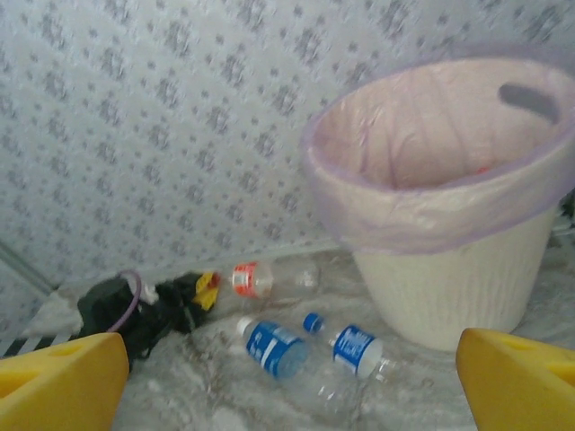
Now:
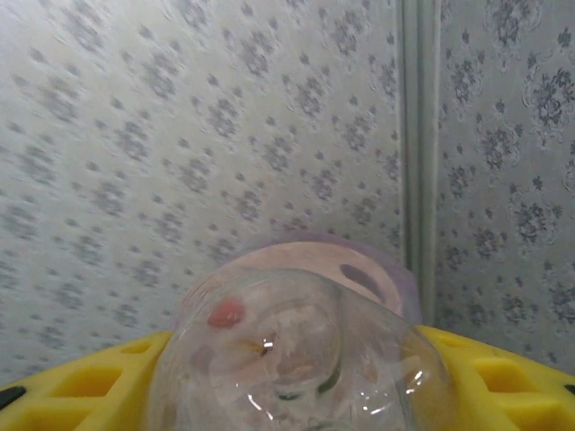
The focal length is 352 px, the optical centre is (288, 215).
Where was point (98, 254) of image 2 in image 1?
[242, 76]
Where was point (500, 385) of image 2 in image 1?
on the gripper
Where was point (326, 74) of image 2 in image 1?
out of view
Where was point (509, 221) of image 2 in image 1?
out of view
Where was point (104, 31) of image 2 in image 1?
out of view
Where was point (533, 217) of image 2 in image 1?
out of view
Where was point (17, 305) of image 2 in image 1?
[179, 126]
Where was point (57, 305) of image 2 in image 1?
[208, 129]
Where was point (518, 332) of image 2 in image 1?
out of view
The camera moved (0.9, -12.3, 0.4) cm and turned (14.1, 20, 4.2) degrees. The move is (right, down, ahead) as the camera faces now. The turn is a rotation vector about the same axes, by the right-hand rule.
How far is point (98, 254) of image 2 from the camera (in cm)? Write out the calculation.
Match in image 1: (242, 76)
Lens distortion: small
Without the rotation = (242, 76) rotated by (-14.1, -20, -4.2) degrees = (105, 168)
Parallax in y = 168 - 254 = -86 px
Pixels from centre = 168 - 215 = -47 px
Depth = (focal length · move down - pixels from centre · move ahead) / parallax = (352 · (-12.3) - (-47) · 0.4) / (-86) = (-4329.6 - (-18.8)) / (-86) = -4310.8 / (-86) = 50.1 cm
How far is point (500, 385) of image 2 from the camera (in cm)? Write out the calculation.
Match in image 1: it moves with the camera, so can't triangulate
Depth ≈ 7.1 cm
